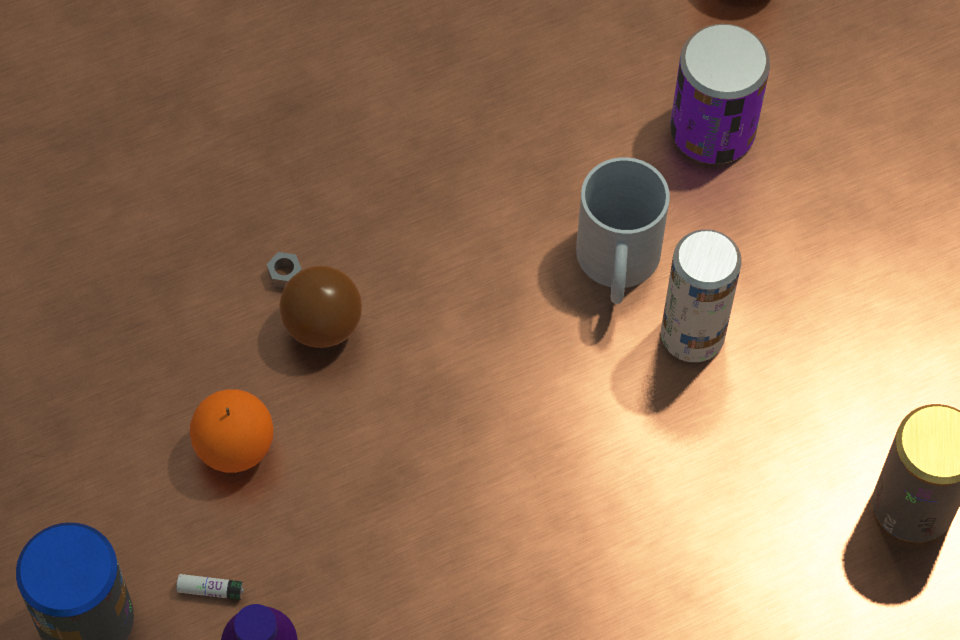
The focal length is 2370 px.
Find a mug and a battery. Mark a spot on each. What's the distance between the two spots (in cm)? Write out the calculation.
Mug: at (622, 207), depth ≈ 198.9 cm
Battery: at (210, 586), depth ≈ 183.1 cm
Difference across the image ≈ 44.4 cm
Depth difference = 198.9 - 183.1 = 15.8 cm
Straight-line distance = √(difference across the image² + depth difference²) = √(44.4² + 15.8²) = 47.1 cm
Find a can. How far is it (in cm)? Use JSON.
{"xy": [921, 475], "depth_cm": 176.5}
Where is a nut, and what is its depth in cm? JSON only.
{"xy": [280, 262], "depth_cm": 197.2}
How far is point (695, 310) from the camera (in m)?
1.857
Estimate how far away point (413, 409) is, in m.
1.918
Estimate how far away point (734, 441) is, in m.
1.908
